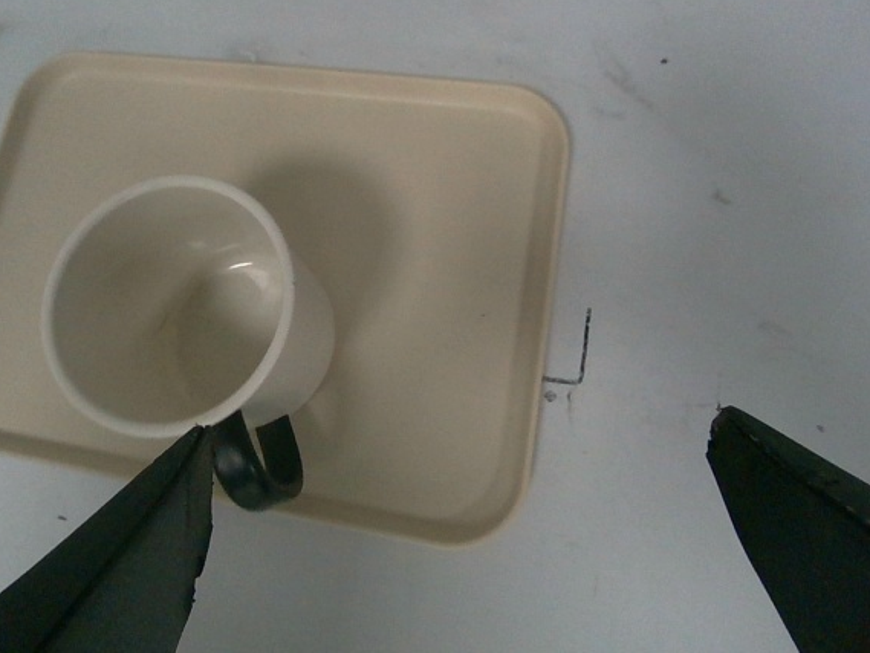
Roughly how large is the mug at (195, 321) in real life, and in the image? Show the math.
True size ≈ 11.9 cm
Edges: (63, 244), (314, 390)
Size in the image = sqrt((314 - 63)^2 + (390 - 244)^2) = 290 px
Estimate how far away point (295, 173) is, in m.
0.319
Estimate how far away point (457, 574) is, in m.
0.261
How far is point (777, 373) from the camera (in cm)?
26.5
